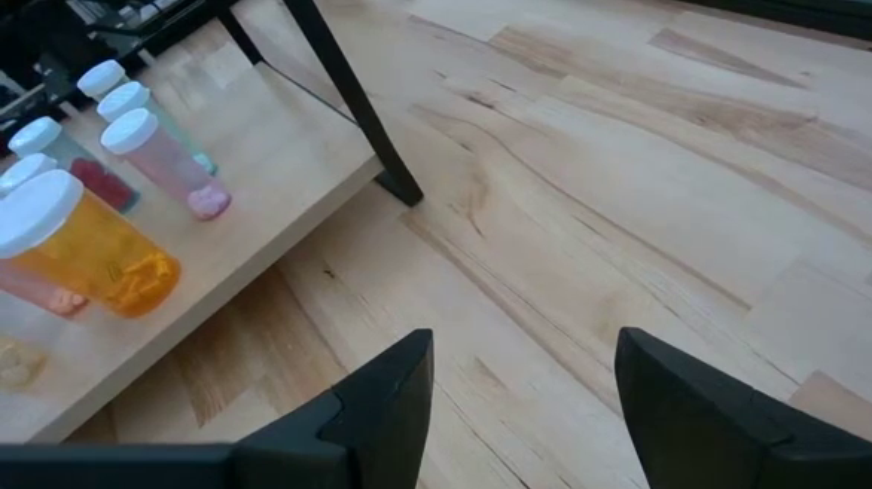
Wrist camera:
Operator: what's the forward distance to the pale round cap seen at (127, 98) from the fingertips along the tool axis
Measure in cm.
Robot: 18 centimeters
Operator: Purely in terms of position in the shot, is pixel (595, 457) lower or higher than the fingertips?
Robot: lower
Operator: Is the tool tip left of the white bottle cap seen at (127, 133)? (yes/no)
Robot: no
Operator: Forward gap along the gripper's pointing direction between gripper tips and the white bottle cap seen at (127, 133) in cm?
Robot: 15 centimeters
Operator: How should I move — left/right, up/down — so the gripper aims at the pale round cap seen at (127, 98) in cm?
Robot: left by 20 centimeters, then up by 5 centimeters
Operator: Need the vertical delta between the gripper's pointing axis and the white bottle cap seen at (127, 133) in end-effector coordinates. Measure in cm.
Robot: up by 3 centimeters
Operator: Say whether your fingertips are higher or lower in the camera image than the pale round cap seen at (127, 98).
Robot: lower
